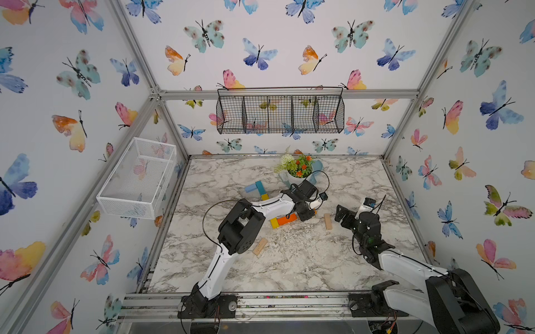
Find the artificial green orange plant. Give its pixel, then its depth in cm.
(301, 167), 98.4 cm
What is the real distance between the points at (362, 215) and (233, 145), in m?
0.812
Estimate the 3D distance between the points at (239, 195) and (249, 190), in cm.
5.7
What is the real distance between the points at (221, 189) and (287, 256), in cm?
47.8
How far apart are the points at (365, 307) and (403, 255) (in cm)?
29.5
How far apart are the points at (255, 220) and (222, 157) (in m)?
0.779
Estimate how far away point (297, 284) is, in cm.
80.8
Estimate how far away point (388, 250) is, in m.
0.630
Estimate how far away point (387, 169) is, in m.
1.242
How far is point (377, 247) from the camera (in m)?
0.677
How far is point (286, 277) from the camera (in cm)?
82.4
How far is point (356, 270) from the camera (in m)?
0.842
